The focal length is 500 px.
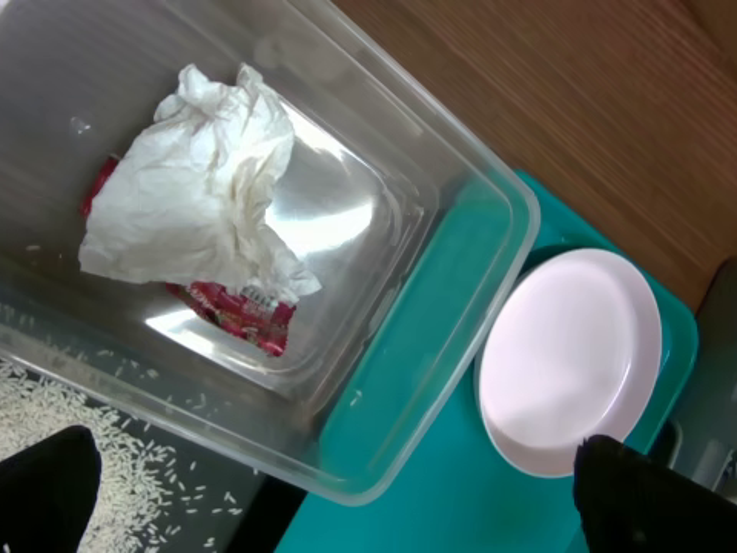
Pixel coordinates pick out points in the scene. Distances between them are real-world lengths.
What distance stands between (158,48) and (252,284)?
14.3cm

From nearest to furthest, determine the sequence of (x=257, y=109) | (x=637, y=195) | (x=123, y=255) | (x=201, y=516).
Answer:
1. (x=123, y=255)
2. (x=257, y=109)
3. (x=201, y=516)
4. (x=637, y=195)

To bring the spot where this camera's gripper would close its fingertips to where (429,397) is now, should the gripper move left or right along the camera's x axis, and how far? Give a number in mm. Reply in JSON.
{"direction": "right", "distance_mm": 37}

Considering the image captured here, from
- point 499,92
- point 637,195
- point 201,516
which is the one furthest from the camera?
point 637,195

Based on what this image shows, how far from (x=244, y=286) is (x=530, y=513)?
0.332m

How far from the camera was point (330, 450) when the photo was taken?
0.349 metres

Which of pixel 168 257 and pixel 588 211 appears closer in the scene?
pixel 168 257

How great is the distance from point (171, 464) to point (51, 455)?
0.851ft

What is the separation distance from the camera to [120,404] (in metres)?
0.197

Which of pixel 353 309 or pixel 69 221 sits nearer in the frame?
pixel 69 221

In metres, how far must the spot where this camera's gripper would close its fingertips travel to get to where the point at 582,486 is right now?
0.047

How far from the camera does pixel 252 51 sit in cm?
28.6

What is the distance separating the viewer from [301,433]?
34.0cm

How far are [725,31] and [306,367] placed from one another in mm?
448

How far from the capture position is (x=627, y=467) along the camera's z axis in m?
0.083

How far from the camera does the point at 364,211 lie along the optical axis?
332 mm

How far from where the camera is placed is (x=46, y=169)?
26.0 cm

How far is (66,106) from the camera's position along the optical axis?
0.850ft

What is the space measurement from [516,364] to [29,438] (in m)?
0.338

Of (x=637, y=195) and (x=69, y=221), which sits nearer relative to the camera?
(x=69, y=221)

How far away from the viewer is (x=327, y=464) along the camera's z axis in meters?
0.343

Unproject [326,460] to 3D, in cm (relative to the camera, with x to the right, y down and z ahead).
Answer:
(-3.0, 12.7, 34.5)

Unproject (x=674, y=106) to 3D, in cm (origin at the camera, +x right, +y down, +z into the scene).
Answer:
(26.2, -14.6, 44.0)

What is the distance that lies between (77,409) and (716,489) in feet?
1.607

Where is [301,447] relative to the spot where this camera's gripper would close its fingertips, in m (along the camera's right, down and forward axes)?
(-0.039, 0.082, 0.239)

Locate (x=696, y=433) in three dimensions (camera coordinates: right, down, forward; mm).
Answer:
(286, 138, 449)

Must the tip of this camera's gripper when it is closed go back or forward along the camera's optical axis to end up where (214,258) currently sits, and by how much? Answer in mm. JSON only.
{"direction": "forward", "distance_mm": 160}
